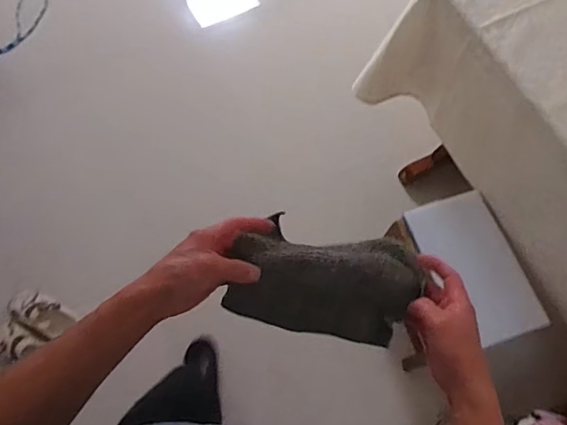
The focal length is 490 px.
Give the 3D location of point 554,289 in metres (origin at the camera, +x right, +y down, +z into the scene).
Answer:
(0.573, 0.163, 1.030)

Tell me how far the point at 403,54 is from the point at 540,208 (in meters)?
0.478

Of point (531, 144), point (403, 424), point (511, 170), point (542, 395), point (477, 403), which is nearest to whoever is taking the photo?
point (477, 403)

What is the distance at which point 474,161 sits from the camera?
116.0 cm

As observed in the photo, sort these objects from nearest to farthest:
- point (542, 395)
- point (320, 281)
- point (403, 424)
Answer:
point (320, 281) → point (403, 424) → point (542, 395)

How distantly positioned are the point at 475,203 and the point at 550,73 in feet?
1.121

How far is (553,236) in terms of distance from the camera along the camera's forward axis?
99.7 centimetres

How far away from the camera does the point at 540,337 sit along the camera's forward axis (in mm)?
1483

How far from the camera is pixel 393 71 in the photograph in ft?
4.027

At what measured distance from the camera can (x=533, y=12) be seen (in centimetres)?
98.8

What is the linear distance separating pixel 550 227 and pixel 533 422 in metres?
0.421

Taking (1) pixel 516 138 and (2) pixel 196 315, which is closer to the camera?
(1) pixel 516 138

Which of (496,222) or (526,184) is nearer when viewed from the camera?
(526,184)

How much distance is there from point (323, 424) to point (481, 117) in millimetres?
929

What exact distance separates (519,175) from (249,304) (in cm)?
72.6

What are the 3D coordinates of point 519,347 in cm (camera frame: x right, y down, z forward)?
(72.6, 41.4, 150.1)

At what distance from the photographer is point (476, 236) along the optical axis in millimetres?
1142

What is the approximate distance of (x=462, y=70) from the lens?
41.44 inches

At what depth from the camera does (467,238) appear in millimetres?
1143

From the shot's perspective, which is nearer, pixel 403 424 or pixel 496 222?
pixel 496 222

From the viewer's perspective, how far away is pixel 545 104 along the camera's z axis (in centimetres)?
90.0

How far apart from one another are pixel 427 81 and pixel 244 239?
2.628ft

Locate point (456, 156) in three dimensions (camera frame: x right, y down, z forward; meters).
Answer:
(0.429, -0.140, 1.212)
